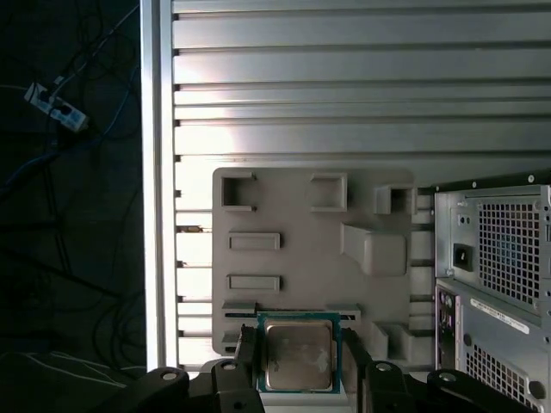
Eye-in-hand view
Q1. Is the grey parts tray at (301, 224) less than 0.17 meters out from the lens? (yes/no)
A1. no

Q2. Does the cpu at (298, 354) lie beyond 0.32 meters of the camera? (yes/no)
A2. no

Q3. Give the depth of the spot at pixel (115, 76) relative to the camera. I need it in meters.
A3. 1.222 meters

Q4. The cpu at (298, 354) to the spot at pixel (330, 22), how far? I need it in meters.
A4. 0.356 meters

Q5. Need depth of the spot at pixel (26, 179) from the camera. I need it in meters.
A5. 1.138 meters

